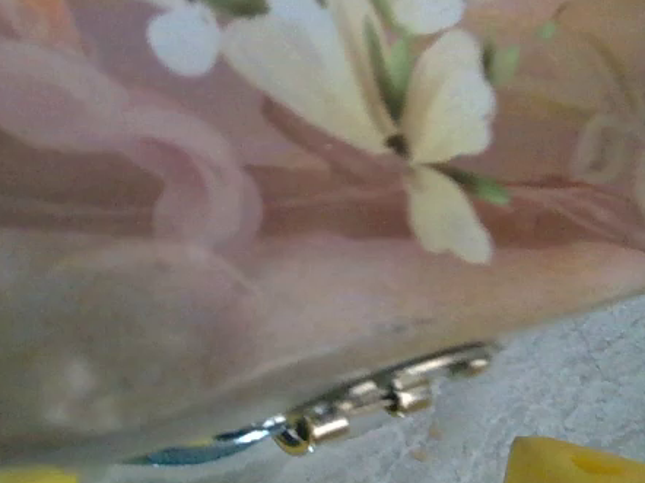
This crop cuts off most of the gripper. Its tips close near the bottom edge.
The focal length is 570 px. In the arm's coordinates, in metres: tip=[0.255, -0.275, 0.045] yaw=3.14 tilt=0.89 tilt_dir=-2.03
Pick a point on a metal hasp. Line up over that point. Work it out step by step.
Metal hasp: at (308, 425)
Where the gripper would land: (218, 465)
Offset right in the picture ≈ -0.021 m (as if seen from straight overhead; perspective puts the point's pixel right of the landing spot)
Offset up in the picture ≈ 0.005 m
Picture right, in the arm's axes = (cos(yaw), sin(yaw)) = (cos(3.14), sin(3.14)) = (-1.000, 0.002)
Picture up, in the arm's axes = (-sin(yaw), cos(yaw)) = (-0.002, -1.000)
Move = offset right · picture right + offset up · picture up = -0.021 · (-1.000, 0.002) + 0.005 · (-0.002, -1.000) = (0.021, -0.005) m
Target = tip + move = (0.255, -0.275) + (0.021, -0.005) = (0.276, -0.280) m
Length of the move = √(0.021² + (-0.005)²) = 0.022 m
Lined up already (within 0.02 m)? 0.022 ≥ 0.02, so no
